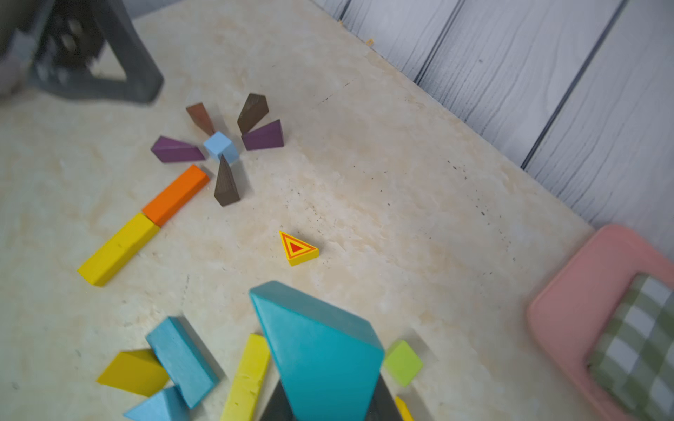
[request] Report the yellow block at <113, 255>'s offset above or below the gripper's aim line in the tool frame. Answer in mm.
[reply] 73 down
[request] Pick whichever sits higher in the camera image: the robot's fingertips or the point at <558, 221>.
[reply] the point at <558, 221>
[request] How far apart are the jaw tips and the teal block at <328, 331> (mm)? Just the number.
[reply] 39
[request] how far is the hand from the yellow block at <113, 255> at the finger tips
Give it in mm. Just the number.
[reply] 331
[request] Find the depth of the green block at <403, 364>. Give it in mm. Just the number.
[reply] 237
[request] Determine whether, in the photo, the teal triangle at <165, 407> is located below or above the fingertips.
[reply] below
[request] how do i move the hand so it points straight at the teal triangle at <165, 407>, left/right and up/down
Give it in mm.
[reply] 159 left, 155 down
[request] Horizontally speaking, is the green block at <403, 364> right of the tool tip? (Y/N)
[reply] Y
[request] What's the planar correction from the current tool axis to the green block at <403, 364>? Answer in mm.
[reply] 70 right, 136 down
